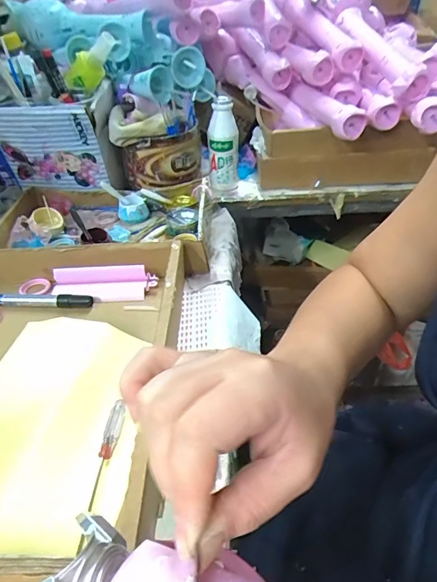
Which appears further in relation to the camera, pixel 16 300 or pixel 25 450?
pixel 16 300

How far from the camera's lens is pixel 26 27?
651 millimetres

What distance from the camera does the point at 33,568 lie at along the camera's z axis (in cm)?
22.3

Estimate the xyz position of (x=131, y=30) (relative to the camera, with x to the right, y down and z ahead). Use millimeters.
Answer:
(-139, -417, 641)

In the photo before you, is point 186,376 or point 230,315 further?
point 230,315

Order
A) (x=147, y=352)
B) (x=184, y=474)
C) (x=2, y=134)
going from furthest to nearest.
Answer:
(x=2, y=134), (x=147, y=352), (x=184, y=474)

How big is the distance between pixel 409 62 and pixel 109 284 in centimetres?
53.3

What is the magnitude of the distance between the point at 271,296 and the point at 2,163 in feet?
1.856

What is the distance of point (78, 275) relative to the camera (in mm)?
491

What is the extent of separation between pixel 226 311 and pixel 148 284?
0.099 m

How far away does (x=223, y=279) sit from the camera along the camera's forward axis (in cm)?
50.9

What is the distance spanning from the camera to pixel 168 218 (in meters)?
0.588

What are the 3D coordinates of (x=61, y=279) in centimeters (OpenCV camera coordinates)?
(-19.4, -1.5, 49.3)

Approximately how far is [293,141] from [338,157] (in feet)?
0.273

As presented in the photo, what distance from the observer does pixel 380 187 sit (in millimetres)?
685

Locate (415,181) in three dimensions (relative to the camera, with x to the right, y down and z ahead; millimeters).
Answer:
(347, -193, 705)

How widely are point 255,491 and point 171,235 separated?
467mm

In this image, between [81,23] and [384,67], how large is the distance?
48.1 cm

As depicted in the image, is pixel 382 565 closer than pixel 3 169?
Yes

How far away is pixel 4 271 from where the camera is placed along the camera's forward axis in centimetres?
50.7

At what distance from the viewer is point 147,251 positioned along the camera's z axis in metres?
0.493

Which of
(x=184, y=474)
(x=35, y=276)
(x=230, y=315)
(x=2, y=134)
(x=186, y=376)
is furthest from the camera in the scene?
(x=2, y=134)

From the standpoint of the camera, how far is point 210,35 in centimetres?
74.5
